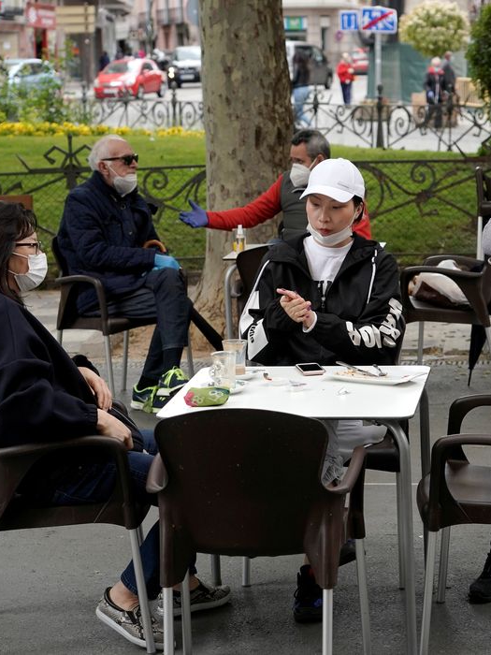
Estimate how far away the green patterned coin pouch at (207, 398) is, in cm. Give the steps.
Edge pixels: (184, 397), (229, 396)
Physical size ≈ 14.3 cm
Size in the image = √((229 − 184)² + (397 − 396)²) = 45 px
Focal length ≈ 1330 px
Depth = focal length × physical size / size in the image = 1330 × 14.3 / 45 = 422.6 cm
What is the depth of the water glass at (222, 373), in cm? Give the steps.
Edge pixels: (224, 350), (222, 388)
Physical size ≈ 12.5 cm
Size in the image = √((224 − 222)² + (388 − 350)²) = 38 px
Depth = focal length × physical size / size in the image = 1330 × 12.5 / 38 = 437.5 cm
